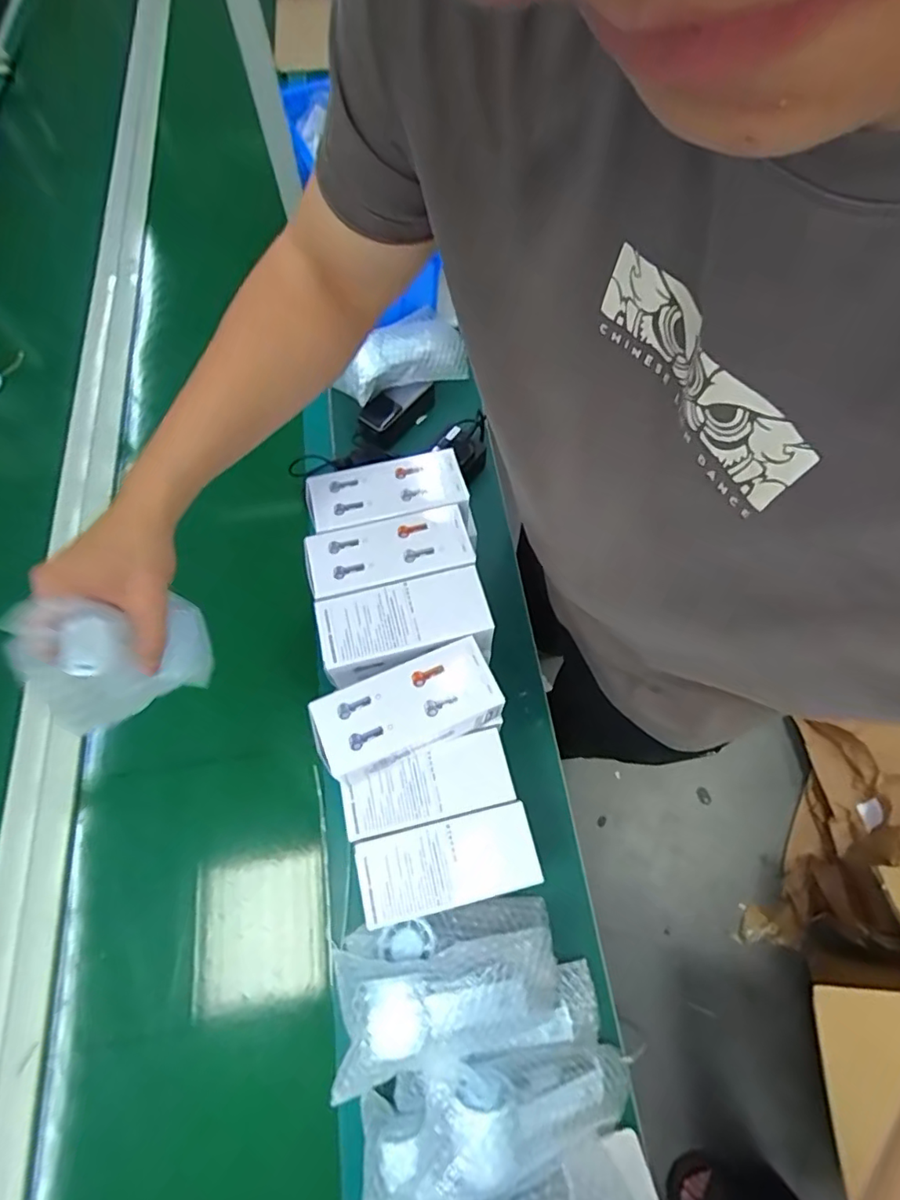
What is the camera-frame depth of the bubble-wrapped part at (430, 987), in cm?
52.5
